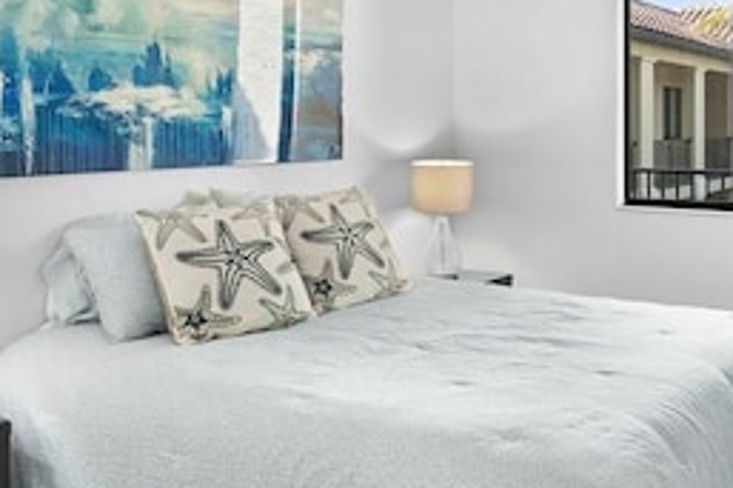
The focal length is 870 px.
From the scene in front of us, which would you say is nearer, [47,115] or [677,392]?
[677,392]

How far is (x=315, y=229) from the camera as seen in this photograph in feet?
10.2

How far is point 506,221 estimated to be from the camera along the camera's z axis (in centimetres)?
439

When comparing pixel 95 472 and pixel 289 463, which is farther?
pixel 95 472

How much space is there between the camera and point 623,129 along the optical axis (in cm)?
395

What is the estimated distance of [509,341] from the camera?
252 cm

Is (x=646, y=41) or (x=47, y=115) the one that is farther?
(x=646, y=41)

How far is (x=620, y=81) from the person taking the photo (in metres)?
3.91

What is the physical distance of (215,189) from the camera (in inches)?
132

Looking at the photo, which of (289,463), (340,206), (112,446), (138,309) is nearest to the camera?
(289,463)

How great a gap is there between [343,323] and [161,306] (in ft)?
1.76

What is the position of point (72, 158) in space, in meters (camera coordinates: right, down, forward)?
(-0.90, -0.29, 2.92)

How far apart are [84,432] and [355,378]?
2.28ft

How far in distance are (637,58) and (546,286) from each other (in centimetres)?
121

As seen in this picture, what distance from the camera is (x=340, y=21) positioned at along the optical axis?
12.4 feet

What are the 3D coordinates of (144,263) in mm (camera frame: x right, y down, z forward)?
(-643, 43, 2788)

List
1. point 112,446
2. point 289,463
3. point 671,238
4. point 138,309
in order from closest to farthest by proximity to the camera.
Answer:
point 289,463, point 112,446, point 138,309, point 671,238

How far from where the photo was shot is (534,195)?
4.27 meters

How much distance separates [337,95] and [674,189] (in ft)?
5.34

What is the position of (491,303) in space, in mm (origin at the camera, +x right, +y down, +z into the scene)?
(437, 197, 2961)

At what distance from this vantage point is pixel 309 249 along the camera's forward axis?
306 centimetres

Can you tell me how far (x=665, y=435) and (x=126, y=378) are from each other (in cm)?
135

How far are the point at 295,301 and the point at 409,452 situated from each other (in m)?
1.10
